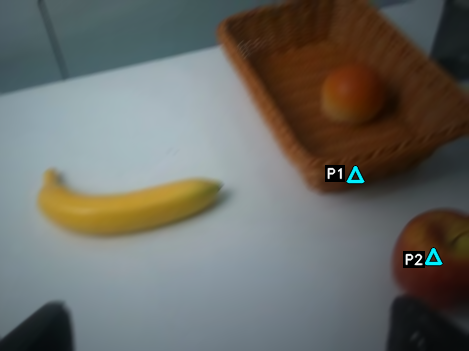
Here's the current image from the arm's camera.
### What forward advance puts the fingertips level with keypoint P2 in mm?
around 229 mm

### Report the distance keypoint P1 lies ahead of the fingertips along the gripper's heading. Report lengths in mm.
around 333 mm

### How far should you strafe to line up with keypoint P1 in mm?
131 mm right

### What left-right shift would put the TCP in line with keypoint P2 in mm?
166 mm right

